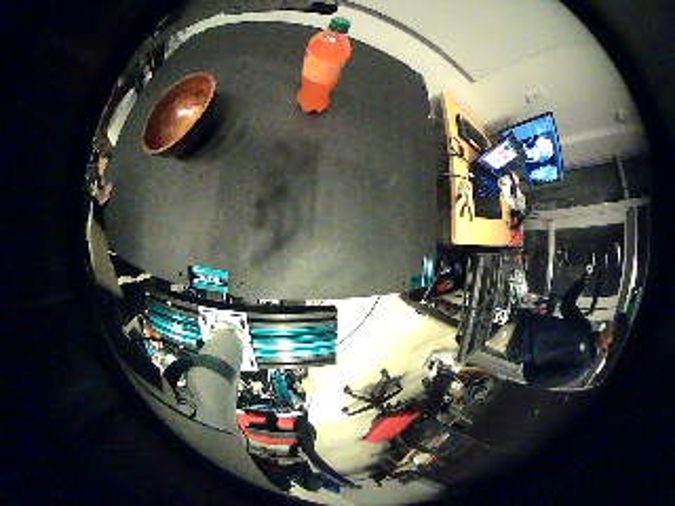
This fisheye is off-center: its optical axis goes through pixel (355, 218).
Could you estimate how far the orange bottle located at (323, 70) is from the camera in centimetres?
20.9 centimeters

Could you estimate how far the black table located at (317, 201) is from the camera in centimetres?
31.5 centimeters

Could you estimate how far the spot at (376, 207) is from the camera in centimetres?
37.5 centimeters

